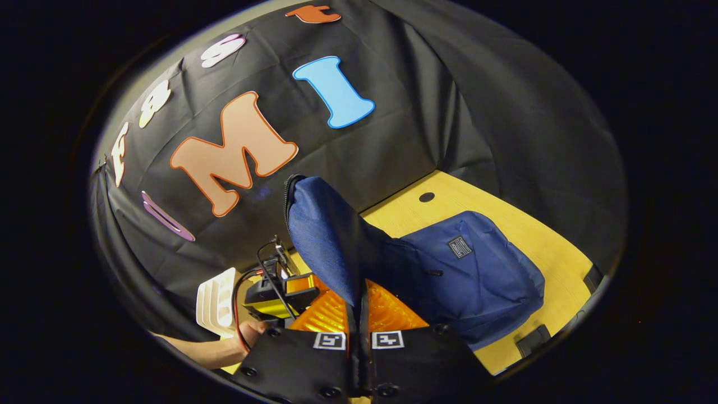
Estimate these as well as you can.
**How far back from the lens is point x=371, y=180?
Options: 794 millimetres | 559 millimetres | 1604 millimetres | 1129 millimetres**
559 millimetres

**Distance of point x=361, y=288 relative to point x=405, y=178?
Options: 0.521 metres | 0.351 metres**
0.521 metres

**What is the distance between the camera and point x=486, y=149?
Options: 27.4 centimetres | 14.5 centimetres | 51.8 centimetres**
51.8 centimetres

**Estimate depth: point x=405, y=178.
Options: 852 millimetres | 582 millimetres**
582 millimetres

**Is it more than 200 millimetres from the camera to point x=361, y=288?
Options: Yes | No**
No

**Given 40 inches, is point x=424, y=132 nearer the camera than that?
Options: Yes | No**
Yes

